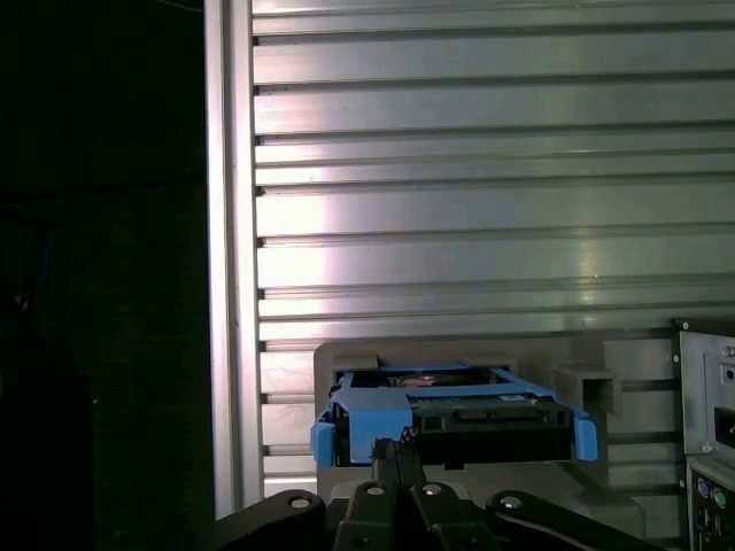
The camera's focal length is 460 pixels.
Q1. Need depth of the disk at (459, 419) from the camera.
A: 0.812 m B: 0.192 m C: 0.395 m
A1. B

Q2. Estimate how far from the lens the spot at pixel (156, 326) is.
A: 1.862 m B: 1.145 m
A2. B

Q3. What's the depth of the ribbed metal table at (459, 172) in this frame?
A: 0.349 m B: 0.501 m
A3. A

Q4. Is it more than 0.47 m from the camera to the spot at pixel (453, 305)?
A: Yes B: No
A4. B

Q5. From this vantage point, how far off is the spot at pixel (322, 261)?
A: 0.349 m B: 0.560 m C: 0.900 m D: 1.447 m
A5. A

